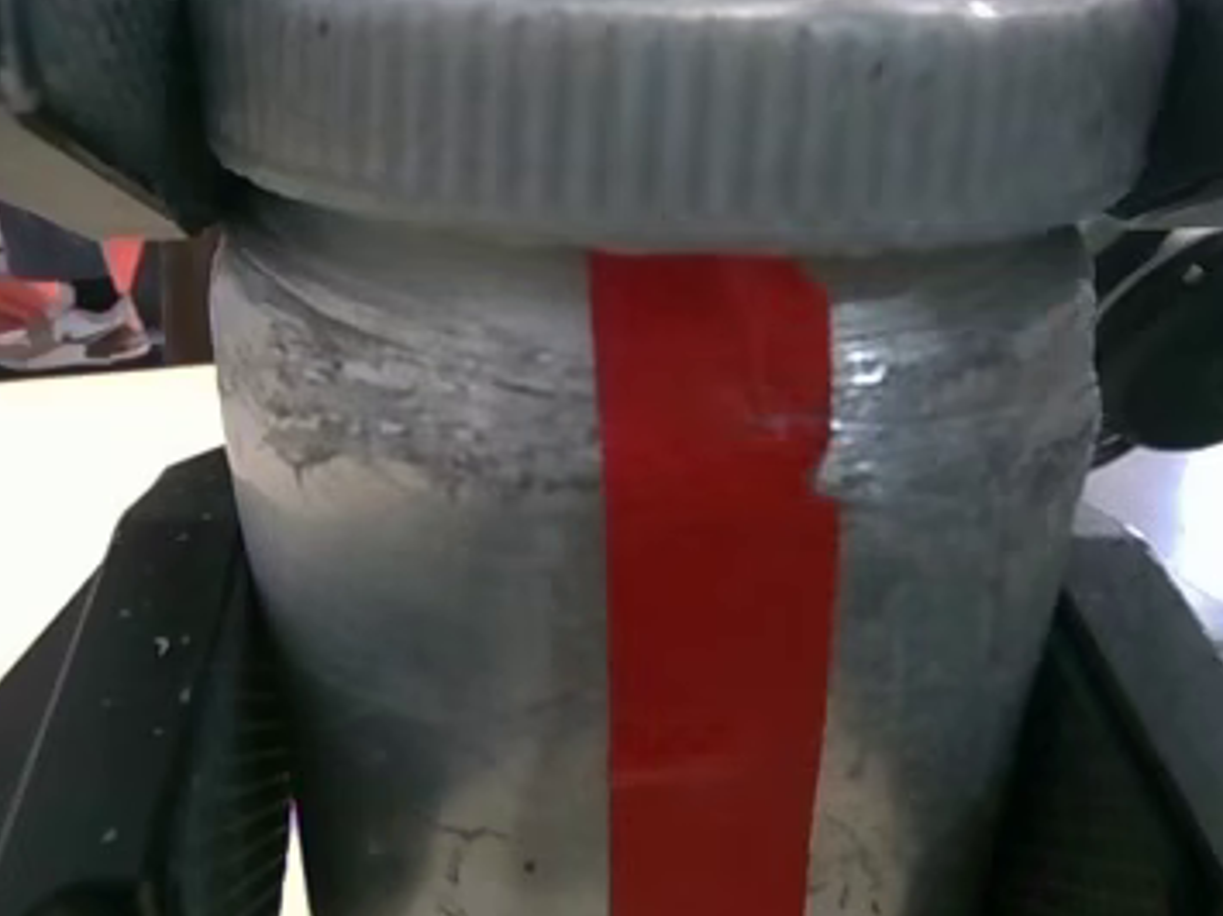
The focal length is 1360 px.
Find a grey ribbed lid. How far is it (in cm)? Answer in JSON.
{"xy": [577, 56], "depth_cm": 5.4}
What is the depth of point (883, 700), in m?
0.064
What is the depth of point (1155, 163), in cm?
6.9
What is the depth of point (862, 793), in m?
0.066
